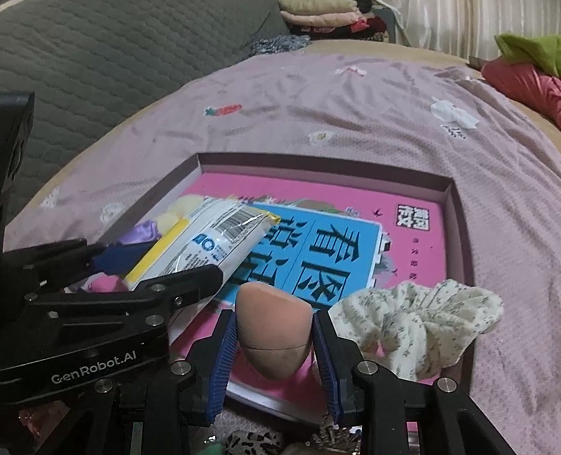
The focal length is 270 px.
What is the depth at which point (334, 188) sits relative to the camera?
0.27m

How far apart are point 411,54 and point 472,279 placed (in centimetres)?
122.6

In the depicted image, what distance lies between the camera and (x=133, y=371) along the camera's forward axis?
7.6 centimetres

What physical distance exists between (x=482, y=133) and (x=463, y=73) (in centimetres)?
38.1

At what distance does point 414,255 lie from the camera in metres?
0.19

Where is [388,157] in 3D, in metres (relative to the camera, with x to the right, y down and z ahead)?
(0.128, -0.084, 0.290)

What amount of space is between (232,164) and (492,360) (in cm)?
32.0

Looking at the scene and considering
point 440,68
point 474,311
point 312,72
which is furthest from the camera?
point 440,68

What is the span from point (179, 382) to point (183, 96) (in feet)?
2.26

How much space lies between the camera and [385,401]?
0.190 feet

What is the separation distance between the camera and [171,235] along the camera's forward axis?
0.554ft

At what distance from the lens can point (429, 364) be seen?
3.76 inches

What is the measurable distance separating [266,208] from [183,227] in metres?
0.10

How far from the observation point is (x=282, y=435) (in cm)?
10.9

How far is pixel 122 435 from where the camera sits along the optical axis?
0.05 m

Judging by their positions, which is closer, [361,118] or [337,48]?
[361,118]

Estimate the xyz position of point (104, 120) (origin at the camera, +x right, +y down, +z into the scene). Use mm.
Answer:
(-475, -303, 566)

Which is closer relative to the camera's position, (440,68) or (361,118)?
(361,118)

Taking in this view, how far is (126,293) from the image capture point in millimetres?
98

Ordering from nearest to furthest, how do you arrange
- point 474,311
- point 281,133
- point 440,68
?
point 474,311
point 281,133
point 440,68

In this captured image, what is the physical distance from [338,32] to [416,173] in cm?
164.1

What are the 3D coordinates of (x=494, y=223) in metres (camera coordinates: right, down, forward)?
(0.206, -0.009, 0.195)

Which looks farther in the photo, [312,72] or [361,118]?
[312,72]
